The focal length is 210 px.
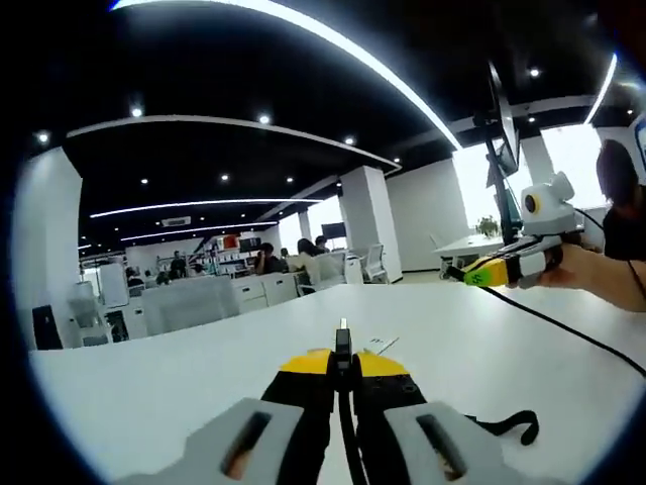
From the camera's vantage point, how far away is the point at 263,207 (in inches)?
230.98

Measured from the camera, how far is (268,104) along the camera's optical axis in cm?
219.1

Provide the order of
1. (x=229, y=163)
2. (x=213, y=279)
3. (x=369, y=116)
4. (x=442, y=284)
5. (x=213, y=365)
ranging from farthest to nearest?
(x=229, y=163) → (x=369, y=116) → (x=213, y=279) → (x=442, y=284) → (x=213, y=365)

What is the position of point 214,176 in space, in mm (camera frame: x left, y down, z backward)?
(2559, -1464, -3617)

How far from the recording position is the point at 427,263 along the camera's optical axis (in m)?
4.870

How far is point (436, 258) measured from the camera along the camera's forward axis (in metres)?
4.690

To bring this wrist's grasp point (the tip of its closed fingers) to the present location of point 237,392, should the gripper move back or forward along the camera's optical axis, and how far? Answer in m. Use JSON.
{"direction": "forward", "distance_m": 0.132}

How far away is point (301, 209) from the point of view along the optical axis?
639.8 centimetres

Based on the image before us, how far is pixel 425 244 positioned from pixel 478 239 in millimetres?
2683

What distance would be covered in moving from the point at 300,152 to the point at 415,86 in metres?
2.409

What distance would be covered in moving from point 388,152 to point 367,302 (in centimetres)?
434.7

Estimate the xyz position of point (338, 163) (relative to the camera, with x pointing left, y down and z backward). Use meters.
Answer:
(0.030, -1.902, -4.508)

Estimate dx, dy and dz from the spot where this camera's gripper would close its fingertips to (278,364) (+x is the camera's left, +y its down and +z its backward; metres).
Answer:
(0.118, 0.175, -0.234)

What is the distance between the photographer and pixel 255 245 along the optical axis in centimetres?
512.3

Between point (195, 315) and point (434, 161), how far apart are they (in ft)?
17.206

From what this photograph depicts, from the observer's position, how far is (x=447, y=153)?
4.116 meters

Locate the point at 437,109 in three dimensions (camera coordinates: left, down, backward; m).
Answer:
(-1.587, -2.251, -2.656)

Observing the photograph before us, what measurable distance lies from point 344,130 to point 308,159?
1.109 metres

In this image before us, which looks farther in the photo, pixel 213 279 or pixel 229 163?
pixel 229 163

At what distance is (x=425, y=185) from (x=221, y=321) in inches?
199.54

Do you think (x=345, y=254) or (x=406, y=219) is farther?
(x=406, y=219)

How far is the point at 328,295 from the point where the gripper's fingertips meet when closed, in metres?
0.803

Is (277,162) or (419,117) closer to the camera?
(419,117)

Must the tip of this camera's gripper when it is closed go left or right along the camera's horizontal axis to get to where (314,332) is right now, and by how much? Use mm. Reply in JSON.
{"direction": "left", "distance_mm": 62}

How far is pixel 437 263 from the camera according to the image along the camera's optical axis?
4.670 meters

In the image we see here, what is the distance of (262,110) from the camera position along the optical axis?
2275 millimetres

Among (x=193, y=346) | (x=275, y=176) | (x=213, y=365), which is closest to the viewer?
(x=213, y=365)
